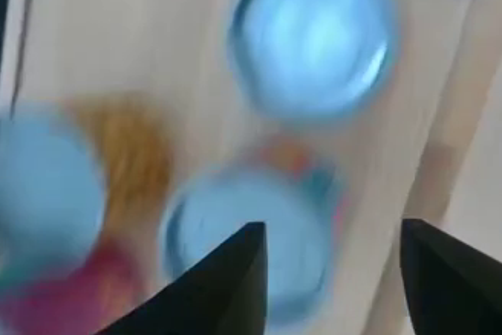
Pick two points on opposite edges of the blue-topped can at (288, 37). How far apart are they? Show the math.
True size: about 6.1 cm
Opposite edges: (230, 46), (395, 22)
Apparent size = sqrt((395 - 230)^2 + (46 - 22)^2) = 167 px
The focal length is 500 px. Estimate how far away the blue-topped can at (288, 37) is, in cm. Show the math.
Distance = focal length * true size / apparent size = 500 * 6.1 / 167 = 18.3 cm
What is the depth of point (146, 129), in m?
0.23
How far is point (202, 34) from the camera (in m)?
0.22
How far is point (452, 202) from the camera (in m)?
0.26
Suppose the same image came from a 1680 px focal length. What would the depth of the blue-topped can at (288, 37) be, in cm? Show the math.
Distance = focal length * true size / apparent size = 1680 * 6.1 / 167 = 61.4 cm
